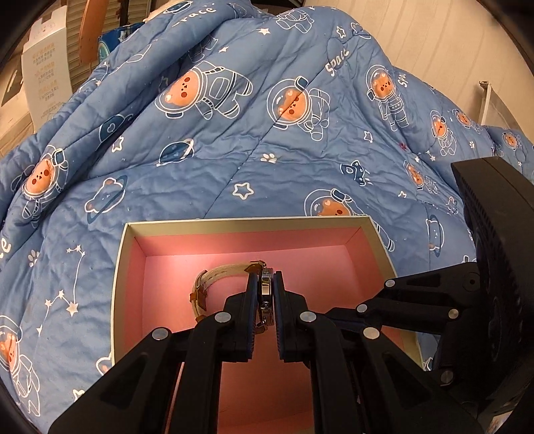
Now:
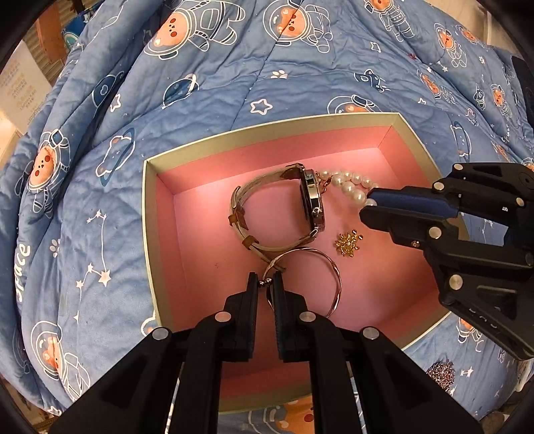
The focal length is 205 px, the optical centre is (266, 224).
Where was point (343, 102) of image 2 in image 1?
[321, 196]
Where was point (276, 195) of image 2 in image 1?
[238, 283]
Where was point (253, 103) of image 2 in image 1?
[236, 185]
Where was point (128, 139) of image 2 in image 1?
[120, 186]
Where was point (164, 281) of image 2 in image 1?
[124, 335]
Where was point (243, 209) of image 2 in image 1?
[205, 292]
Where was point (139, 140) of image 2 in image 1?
[129, 191]
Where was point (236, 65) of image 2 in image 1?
[232, 140]
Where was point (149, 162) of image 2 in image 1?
[129, 225]
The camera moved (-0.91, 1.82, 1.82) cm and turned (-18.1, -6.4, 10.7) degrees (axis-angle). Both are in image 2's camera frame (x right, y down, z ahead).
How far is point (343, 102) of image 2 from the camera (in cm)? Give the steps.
In image 1: (321, 196)
Lens distortion: too large to triangulate
Estimated depth ≈ 19.1 cm
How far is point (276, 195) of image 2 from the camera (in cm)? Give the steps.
In image 1: (238, 283)
Lens distortion: small
Corrected for the turn = (238, 283) rotated by (18.1, 6.4, -10.7) degrees = (267, 219)
Shift in y = 219 - 195 = 24 px
Pixels from centre = 219 - 224 = -5 px
Depth = (focal length × move down - pixels from centre × move ahead) / shift = (205 × 1.82 - (-5) × 1.82) / 24 = (373.1 - (-9.1)) / 24 = 382.2 / 24 = 15.9 cm
